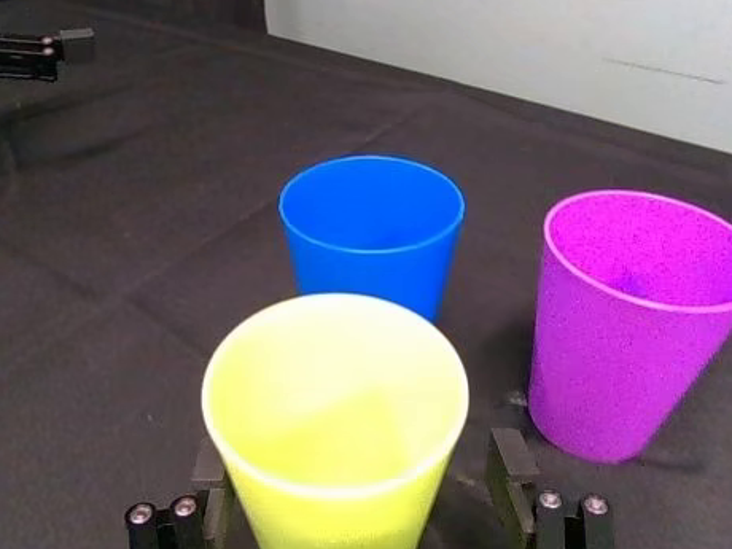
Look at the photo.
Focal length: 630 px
Query: Does the purple cup have a width larger than 14 cm?
[1] No
[2] Yes
Result: [1]
Query: How long is it, the purple cup?
[1] 9.2 cm
[2] 1.5 cm
[3] 2.8 cm
[4] 5.1 cm
Result: [1]
